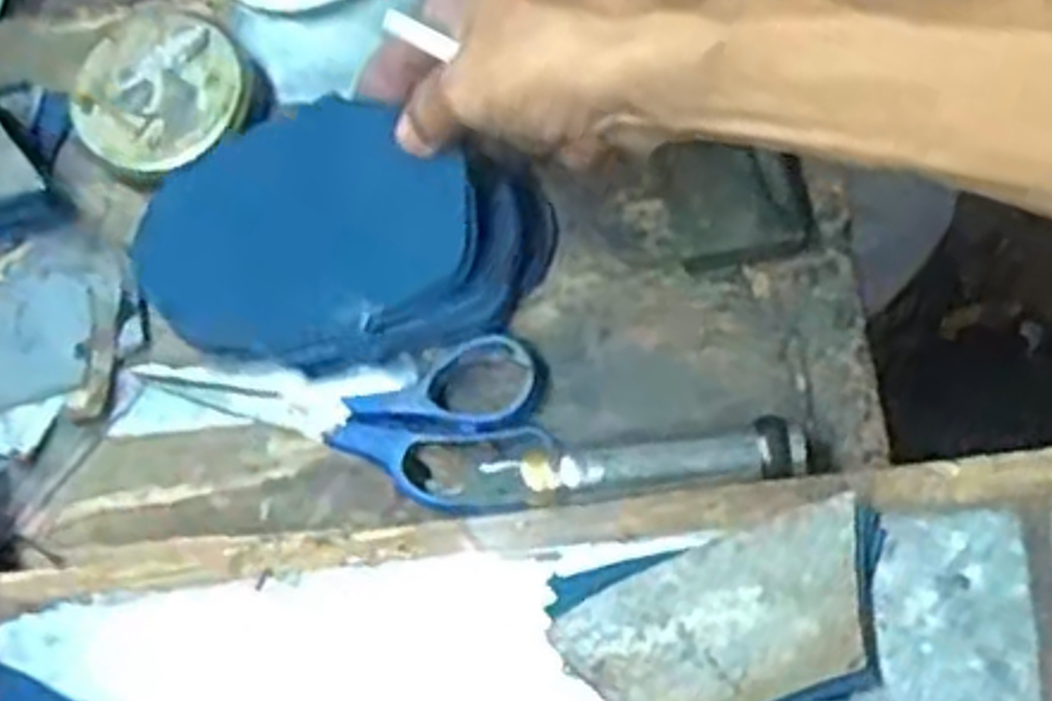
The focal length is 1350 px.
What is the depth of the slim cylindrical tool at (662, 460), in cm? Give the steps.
Edge pixels: (485, 476), (805, 437)
True size parallel to the image plane ≈ 12.4 cm
Size in the image = √((805 − 485)² + (476 − 437)²) = 322 px
Distance from the camera = focal length × true size ÷ size in the image = 1350 × 12.4 ÷ 322 = 52.0 cm
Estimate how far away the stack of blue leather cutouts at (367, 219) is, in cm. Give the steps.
Edge pixels: (139, 291), (536, 189)
True size parallel to the image plane ≈ 16.5 cm
Size in the image = √((536 − 139)² + (291 − 189)²) = 410 px
Distance from the camera = focal length × true size ÷ size in the image = 1350 × 16.5 ÷ 410 = 54.3 cm
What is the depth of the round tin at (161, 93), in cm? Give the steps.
Edge pixels: (88, 150), (225, 31)
True size parallel to the image plane ≈ 7.8 cm
Size in the image = √((225 − 88)² + (150 − 31)²) = 181 px
Distance from the camera = focal length × true size ÷ size in the image = 1350 × 7.8 ÷ 181 = 58.2 cm
